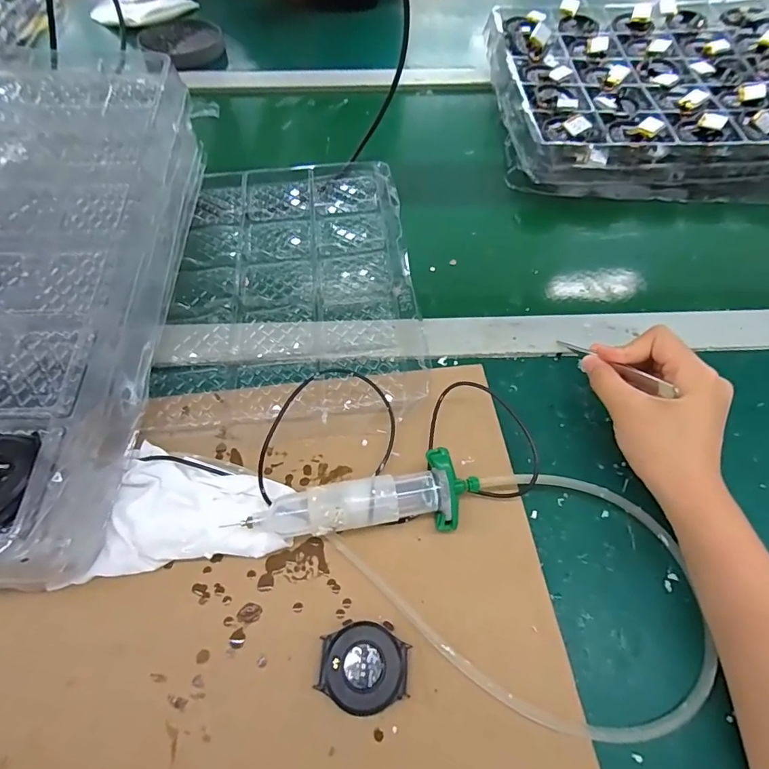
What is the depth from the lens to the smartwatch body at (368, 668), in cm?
25.4
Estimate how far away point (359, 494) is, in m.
0.27
